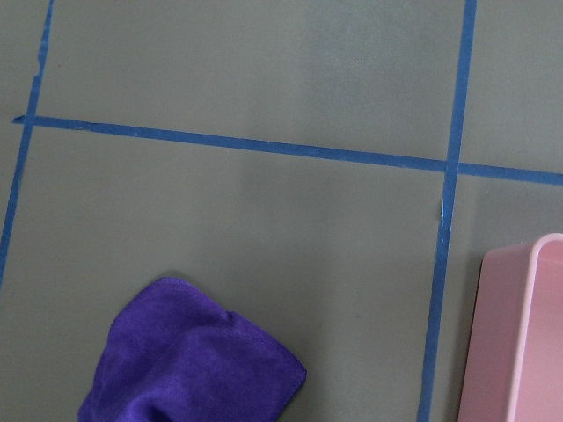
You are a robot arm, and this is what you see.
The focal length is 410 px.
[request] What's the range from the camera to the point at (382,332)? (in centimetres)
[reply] 34.8
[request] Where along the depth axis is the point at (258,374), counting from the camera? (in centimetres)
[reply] 34.4
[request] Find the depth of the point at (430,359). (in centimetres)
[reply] 34.1
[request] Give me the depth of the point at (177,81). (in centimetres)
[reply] 38.9
